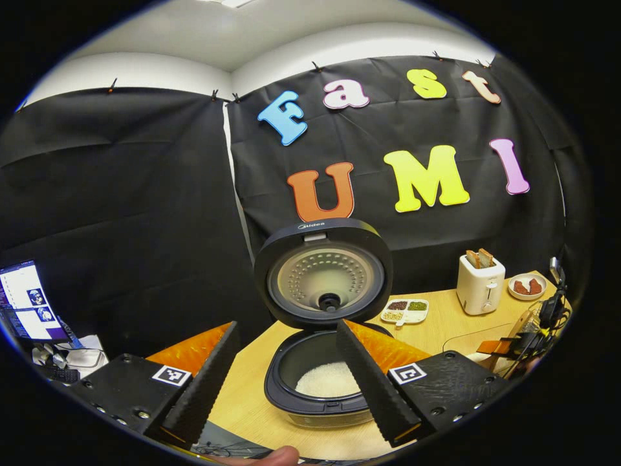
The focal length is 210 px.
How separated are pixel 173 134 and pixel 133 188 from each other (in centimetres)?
34.8

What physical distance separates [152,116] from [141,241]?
64.6 centimetres

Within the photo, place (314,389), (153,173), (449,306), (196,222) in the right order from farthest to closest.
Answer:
(196,222), (153,173), (449,306), (314,389)

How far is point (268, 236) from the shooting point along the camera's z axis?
1009 mm

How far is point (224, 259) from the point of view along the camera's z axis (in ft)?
3.042

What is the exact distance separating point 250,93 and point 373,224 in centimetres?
109.1

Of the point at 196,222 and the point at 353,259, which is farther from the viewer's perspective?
the point at 196,222

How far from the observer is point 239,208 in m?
1.053

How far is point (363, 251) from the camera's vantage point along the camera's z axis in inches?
10.70

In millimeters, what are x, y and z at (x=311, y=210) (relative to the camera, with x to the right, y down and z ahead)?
(5, -115, 909)

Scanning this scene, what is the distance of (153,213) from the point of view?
0.643 m

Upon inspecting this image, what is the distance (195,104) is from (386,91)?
97.0cm

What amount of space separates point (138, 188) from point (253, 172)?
58.0 cm

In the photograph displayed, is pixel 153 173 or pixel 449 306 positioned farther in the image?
pixel 153 173

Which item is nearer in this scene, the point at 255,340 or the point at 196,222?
the point at 255,340

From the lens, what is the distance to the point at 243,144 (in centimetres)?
98.5

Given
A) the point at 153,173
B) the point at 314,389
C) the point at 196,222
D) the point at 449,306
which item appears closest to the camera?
the point at 314,389

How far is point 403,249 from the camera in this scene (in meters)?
0.763

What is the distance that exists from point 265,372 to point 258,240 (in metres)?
0.763

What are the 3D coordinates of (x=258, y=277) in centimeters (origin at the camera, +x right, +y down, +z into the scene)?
(-7.9, 7.9, 30.2)

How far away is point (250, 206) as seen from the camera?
1.014 m

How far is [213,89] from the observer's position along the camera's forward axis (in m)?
0.872

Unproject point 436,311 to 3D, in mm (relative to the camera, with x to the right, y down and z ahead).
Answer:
(385, 263, 494)
